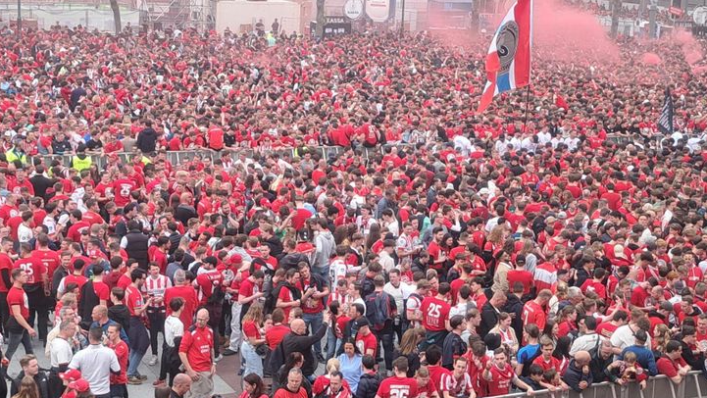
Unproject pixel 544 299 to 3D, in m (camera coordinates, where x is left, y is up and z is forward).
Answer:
(-2.08, -1.09, 12.74)

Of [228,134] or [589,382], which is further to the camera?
[228,134]

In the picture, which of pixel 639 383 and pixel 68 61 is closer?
pixel 639 383

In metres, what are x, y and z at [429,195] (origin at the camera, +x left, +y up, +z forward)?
(-1.28, 0.06, 19.69)

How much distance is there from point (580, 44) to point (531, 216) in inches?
1544

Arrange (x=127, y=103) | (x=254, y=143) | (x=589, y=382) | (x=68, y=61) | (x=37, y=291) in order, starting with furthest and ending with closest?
(x=68, y=61) > (x=127, y=103) > (x=254, y=143) > (x=37, y=291) > (x=589, y=382)

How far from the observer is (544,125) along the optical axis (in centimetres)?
2628

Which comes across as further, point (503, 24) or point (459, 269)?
point (503, 24)

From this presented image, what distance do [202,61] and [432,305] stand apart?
26881 millimetres

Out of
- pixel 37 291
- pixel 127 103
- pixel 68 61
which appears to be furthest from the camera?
pixel 68 61

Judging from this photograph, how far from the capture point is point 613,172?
21.0 metres

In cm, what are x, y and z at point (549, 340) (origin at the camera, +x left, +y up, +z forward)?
(-194, -140, 1159)

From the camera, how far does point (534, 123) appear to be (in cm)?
2868

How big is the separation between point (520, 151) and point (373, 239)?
8749mm

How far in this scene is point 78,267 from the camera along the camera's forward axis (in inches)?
524

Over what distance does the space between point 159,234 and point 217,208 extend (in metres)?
2.31

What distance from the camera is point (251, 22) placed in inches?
2152

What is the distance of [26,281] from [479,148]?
12.5 meters

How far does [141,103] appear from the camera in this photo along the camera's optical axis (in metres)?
28.7

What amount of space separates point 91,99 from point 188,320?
1735cm

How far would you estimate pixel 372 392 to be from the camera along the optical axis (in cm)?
1087

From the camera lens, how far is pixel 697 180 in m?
21.2

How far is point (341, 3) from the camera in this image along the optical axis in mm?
73520
